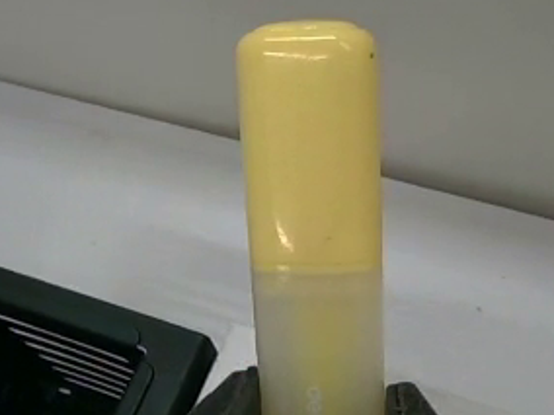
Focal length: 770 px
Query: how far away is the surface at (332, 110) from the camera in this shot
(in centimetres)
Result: 12.2 centimetres
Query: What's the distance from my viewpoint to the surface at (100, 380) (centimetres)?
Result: 28.1 centimetres
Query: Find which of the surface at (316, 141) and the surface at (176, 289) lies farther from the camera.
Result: the surface at (176, 289)
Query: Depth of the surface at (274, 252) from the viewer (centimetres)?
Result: 12.8 centimetres
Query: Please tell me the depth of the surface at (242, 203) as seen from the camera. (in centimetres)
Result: 39.6 centimetres
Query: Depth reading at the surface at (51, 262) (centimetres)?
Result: 39.2 centimetres
